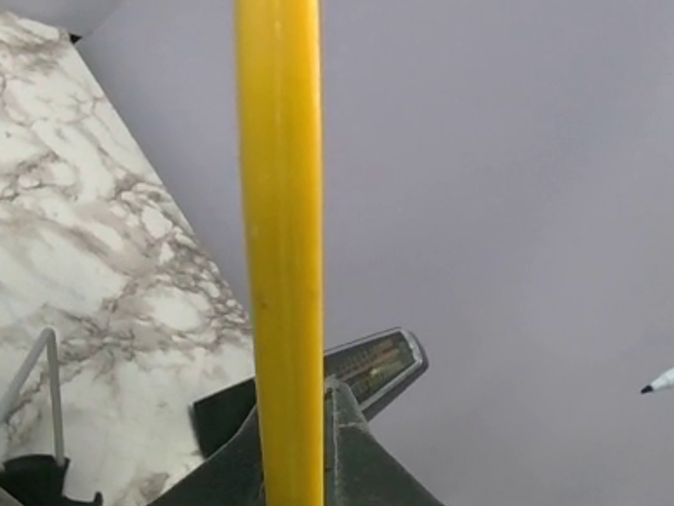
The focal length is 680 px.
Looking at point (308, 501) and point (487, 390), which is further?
point (487, 390)

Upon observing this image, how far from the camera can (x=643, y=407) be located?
2.498 ft

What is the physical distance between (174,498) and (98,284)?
554 millimetres

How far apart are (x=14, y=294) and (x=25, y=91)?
27.5 centimetres

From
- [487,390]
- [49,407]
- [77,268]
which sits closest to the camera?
[49,407]

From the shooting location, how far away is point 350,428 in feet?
0.36

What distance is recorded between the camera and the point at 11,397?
444mm

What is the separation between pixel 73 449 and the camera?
46.7 cm

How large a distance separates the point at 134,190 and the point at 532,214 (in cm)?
44.6

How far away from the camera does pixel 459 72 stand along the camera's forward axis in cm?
78.3

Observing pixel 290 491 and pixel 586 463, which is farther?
pixel 586 463

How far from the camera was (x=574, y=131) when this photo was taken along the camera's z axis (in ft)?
2.48

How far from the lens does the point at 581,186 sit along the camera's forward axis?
0.76 m

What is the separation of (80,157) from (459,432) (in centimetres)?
53.2

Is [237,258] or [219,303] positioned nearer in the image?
[219,303]

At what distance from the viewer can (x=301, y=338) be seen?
0.221 ft

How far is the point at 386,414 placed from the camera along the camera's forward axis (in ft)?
2.76

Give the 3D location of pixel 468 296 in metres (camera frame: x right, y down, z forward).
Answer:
(0.155, 0.052, 0.803)

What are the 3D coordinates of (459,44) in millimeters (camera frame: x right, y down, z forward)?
(137, -232, 781)

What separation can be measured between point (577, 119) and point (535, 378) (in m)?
0.30

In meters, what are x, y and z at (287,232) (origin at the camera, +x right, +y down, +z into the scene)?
(-0.005, -0.002, 0.063)

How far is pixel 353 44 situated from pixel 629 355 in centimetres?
47.8

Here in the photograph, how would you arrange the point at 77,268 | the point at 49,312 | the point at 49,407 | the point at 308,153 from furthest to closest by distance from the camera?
the point at 77,268
the point at 49,312
the point at 49,407
the point at 308,153
